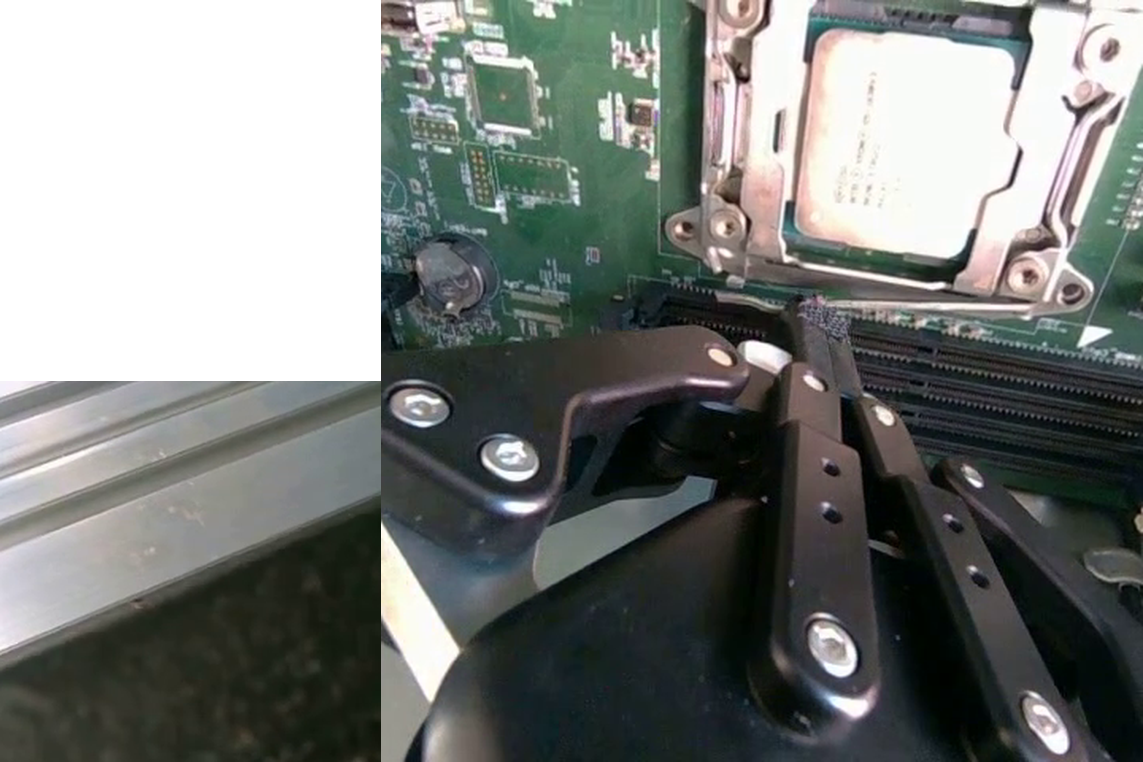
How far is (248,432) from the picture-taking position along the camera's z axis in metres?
0.210

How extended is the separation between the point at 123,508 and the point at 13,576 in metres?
0.043

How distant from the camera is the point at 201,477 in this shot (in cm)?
20.7

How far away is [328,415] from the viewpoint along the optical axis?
21.4 centimetres

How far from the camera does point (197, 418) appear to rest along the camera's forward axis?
20.9cm

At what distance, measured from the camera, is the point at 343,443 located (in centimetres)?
21.3

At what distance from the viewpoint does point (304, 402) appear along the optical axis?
0.701ft

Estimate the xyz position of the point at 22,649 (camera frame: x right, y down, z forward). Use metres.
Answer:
(-0.054, 0.025, 0.193)

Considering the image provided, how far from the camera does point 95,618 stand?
0.644 ft

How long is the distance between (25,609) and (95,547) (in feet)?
0.099

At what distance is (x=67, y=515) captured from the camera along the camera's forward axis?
0.201m

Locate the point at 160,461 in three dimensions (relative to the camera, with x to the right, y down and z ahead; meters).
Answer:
(-0.010, -0.039, 0.206)

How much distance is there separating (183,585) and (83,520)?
0.041 m

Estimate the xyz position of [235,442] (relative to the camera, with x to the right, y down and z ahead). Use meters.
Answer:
(0.016, -0.046, 0.210)

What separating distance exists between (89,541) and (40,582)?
0.069 ft

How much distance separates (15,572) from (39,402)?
5.9 cm

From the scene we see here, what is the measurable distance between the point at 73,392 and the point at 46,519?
0.046m

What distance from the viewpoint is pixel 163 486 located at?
0.673ft
